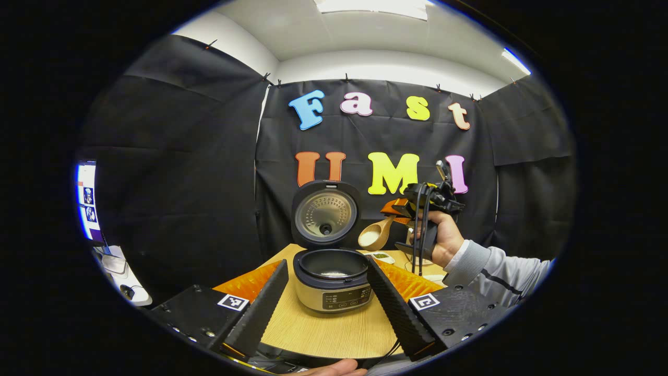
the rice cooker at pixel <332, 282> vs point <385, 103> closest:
rice cooker at pixel <332, 282>
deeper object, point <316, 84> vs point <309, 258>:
point <316, 84>
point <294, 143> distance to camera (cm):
98.2
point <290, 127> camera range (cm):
98.8
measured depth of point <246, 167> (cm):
89.8
